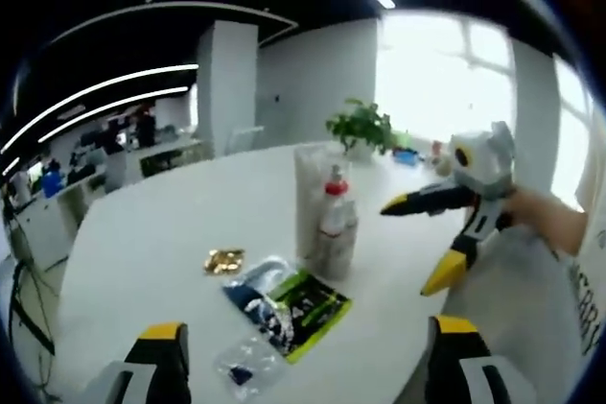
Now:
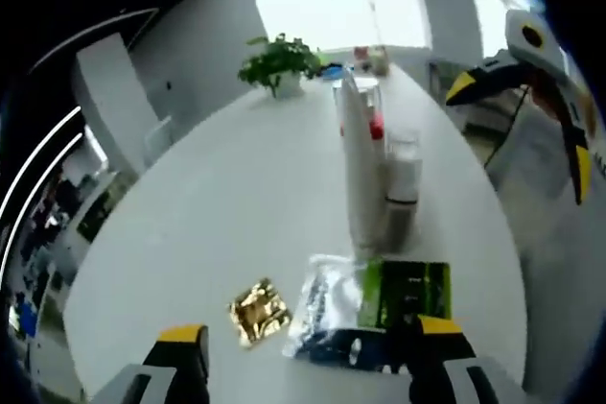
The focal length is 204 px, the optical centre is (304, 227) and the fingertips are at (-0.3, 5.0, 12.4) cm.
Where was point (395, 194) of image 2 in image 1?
[325, 227]
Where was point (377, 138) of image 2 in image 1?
[330, 194]
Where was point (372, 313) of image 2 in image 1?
[278, 294]
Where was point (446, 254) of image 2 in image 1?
[356, 296]
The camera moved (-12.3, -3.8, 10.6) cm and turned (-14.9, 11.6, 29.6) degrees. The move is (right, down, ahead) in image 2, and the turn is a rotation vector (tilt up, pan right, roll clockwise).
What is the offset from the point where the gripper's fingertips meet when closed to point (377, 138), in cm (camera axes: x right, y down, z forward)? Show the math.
In image 1: (330, 194)
Lens distortion: too large to triangulate
Estimated depth ≈ 15.1 cm
Right of the camera ≈ 6.0 cm
Down from the camera ≈ -7.4 cm
Offset = (right, down, depth) - fingertips = (6.0, -7.4, 15.1) - (-0.3, 5.0, 12.4) = (6.3, -12.4, 2.7) cm
Would closing now pinch that exact spot? no
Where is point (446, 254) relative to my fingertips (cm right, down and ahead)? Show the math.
In image 1: (356, 296)
Lens distortion: too large to triangulate
Estimated depth ≈ 19.2 cm
Right of the camera ≈ 16.2 cm
Down from the camera ≈ 3.1 cm
Offset = (right, down, depth) - fingertips = (16.2, 3.1, 19.2) - (-0.3, 5.0, 12.4) = (16.5, -1.9, 6.8) cm
Would closing now pinch that exact spot? no
